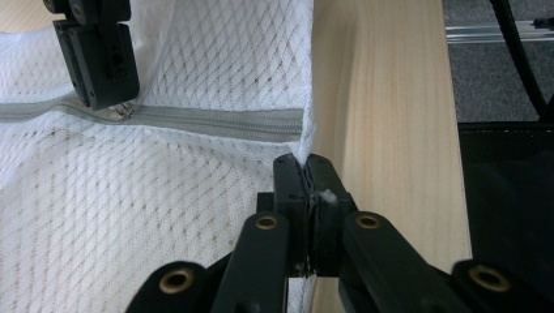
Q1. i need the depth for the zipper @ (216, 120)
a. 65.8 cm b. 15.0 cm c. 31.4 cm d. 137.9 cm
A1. b

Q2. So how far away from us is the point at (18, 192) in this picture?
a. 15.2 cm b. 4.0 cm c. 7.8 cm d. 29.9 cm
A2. a

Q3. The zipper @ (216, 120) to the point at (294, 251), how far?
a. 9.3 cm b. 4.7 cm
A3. a

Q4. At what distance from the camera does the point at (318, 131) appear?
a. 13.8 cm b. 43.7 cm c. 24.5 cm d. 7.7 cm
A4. a

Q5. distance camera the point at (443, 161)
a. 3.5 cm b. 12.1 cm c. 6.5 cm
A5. b

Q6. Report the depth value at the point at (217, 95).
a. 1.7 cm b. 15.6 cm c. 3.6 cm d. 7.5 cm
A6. b

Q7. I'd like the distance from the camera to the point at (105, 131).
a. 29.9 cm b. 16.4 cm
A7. b

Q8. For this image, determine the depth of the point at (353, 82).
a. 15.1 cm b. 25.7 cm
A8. a

